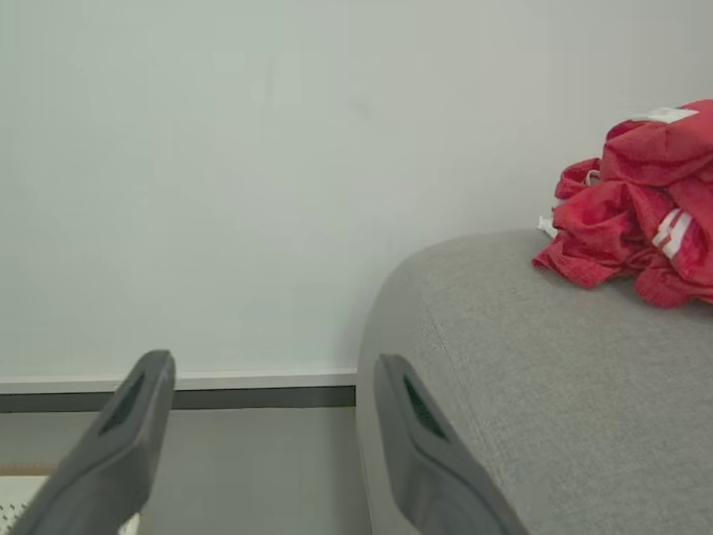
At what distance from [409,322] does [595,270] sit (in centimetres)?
14.2

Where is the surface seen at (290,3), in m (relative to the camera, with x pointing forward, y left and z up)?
(0.550, 0.071, 0.271)

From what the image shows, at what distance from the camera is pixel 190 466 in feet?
2.155

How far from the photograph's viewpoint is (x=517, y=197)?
675 mm

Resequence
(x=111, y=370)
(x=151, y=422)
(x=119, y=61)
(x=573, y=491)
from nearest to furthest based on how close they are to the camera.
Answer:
(x=151, y=422)
(x=573, y=491)
(x=119, y=61)
(x=111, y=370)

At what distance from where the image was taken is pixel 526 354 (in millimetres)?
347

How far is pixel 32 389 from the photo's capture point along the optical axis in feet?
2.298

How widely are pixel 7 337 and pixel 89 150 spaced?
322 millimetres

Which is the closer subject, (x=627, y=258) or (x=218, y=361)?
(x=627, y=258)

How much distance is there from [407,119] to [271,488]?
0.489 m

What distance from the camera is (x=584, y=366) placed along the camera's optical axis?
326 mm

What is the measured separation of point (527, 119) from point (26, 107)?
0.573 metres

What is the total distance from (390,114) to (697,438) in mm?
451

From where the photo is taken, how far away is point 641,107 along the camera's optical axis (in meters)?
0.642

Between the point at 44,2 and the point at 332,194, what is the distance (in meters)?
0.370

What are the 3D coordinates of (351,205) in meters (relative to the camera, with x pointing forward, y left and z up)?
(0.652, 0.009, 0.076)

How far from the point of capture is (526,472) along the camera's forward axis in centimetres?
27.3

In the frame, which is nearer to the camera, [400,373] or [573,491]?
[400,373]

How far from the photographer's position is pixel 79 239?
2.043ft

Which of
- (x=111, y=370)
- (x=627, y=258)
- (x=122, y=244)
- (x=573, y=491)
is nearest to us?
(x=573, y=491)

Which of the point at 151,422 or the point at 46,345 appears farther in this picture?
the point at 46,345

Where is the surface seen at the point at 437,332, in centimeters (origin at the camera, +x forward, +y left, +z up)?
(40.3, -6.1, -5.0)

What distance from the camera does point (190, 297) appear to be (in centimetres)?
67.9
